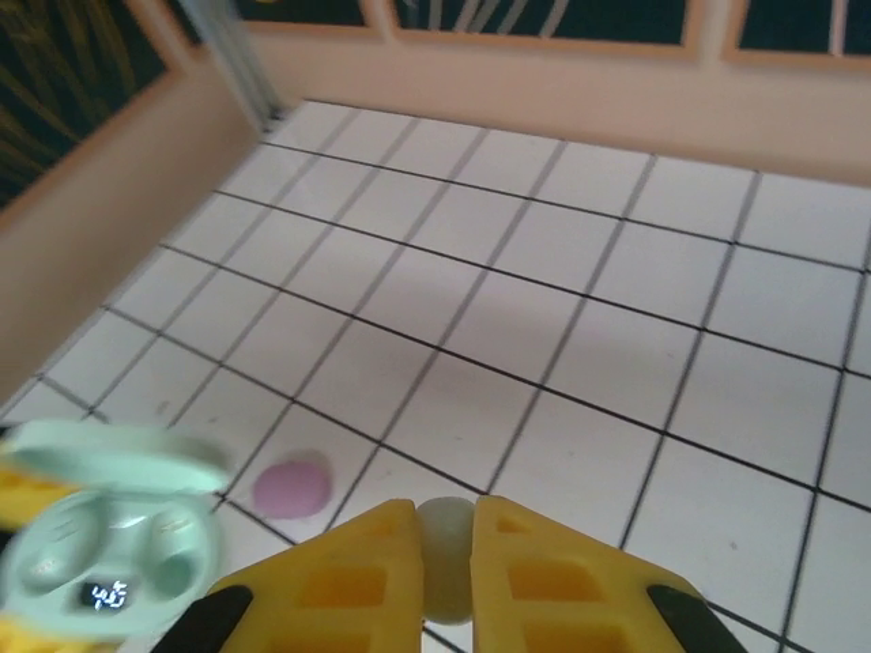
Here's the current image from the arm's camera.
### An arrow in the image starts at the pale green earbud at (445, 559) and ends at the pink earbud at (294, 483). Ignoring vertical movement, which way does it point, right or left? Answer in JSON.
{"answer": "left"}

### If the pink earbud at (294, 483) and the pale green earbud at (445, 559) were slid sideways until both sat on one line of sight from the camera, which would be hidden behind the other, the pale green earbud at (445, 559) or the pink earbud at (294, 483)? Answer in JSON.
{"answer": "the pink earbud"}

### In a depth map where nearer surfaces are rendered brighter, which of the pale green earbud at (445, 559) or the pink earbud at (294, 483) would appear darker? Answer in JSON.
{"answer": "the pink earbud"}

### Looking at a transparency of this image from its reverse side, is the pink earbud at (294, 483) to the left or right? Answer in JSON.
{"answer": "right"}

